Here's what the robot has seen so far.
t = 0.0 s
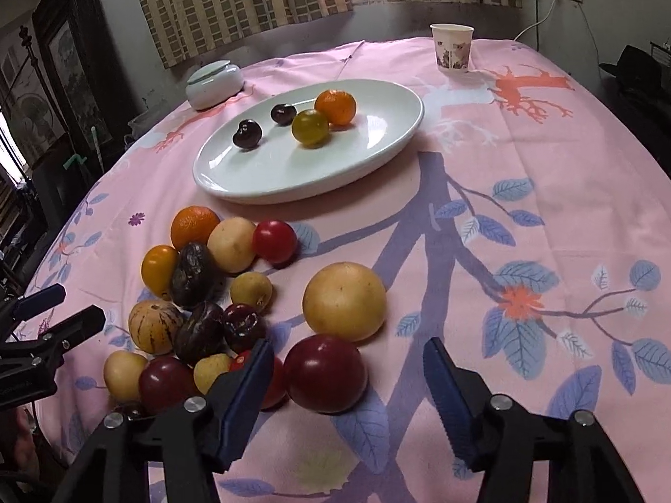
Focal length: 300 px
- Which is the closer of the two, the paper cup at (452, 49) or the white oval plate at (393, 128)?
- The white oval plate
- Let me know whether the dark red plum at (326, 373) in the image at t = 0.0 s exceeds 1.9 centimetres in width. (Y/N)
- Y
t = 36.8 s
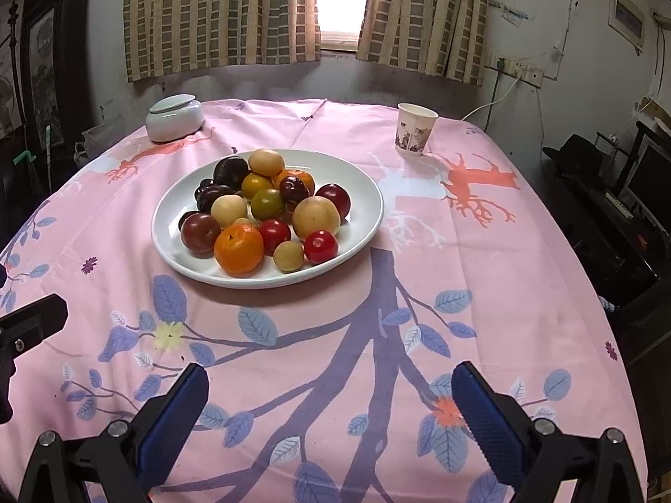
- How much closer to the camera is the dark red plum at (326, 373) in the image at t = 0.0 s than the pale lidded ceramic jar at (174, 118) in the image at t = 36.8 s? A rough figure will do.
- 36 centimetres
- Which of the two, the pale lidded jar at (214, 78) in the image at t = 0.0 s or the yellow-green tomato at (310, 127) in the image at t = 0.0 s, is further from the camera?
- The pale lidded jar
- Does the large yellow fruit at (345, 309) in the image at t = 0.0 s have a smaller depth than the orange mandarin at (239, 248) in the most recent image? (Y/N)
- Y
